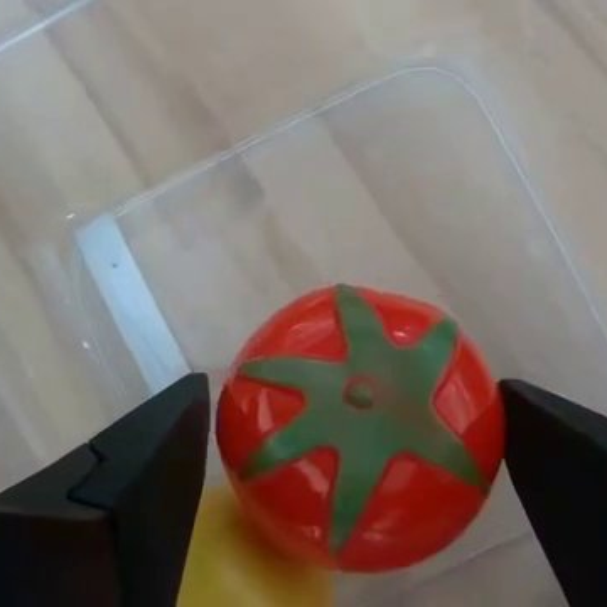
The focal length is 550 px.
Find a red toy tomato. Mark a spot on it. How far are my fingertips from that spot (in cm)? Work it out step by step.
Where the fingertips would meet: pixel (351, 402), depth ≈ 10.9 cm
Red toy tomato: pixel (359, 418), depth ≈ 8.8 cm
Forward = object depth - fingertip depth = 8.8 - 10.9 = -2.1 cm
Right of the fingertips ≈ -0.1 cm
Down from the fingertips ≈ -0.1 cm
Distance = sqrt(forward^2 + right^2 + down^2) = sqrt((-2.1)^2 + (-0.1)^2 + (-0.1)^2) = 2.1 cm
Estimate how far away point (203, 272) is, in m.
0.147
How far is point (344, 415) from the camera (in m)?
0.088
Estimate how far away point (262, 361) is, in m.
0.094
